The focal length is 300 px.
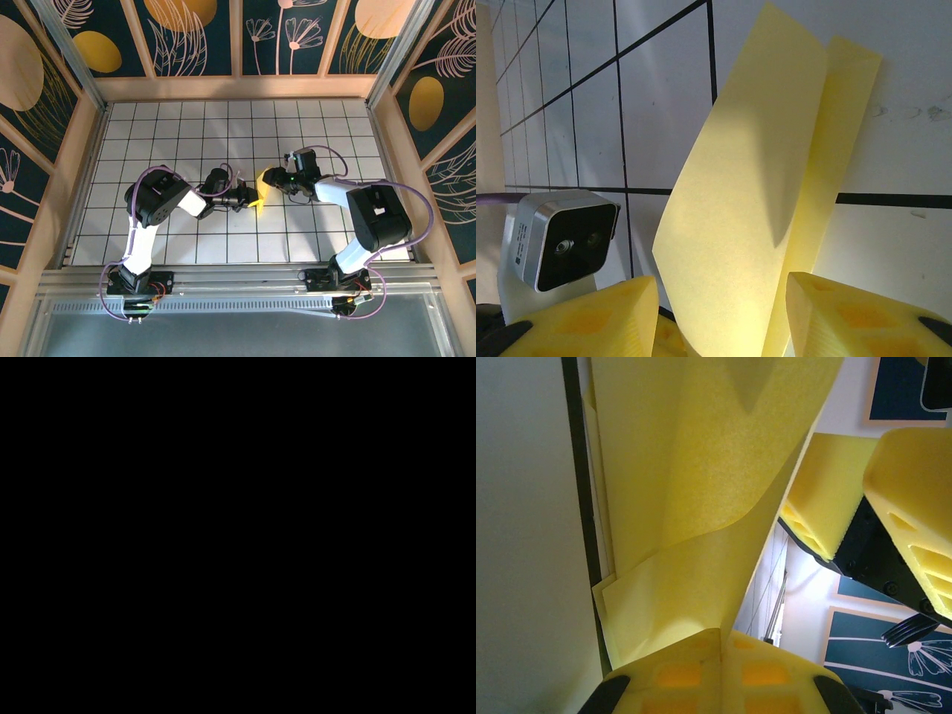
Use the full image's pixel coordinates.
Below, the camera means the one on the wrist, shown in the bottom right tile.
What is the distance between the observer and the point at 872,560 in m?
0.141

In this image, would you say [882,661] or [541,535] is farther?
[882,661]

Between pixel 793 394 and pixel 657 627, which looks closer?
pixel 793 394

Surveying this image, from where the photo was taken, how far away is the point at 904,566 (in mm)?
126

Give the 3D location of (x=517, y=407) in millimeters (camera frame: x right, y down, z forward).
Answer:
(-32, -22, 48)

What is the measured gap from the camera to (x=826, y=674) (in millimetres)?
65

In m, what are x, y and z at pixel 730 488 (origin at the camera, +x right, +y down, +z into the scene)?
(0.005, -0.013, 0.078)

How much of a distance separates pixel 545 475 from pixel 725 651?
57 millimetres

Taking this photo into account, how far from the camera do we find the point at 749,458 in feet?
0.242

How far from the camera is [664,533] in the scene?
86mm

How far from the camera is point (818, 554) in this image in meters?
0.141

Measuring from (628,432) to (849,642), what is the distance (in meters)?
0.714

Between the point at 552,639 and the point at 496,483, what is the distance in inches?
1.35

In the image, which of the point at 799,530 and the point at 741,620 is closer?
the point at 799,530

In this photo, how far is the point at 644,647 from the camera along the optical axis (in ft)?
0.329

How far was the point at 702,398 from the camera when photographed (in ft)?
0.228

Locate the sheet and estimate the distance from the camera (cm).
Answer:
(699, 469), 7.7 cm

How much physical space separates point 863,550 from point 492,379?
149mm
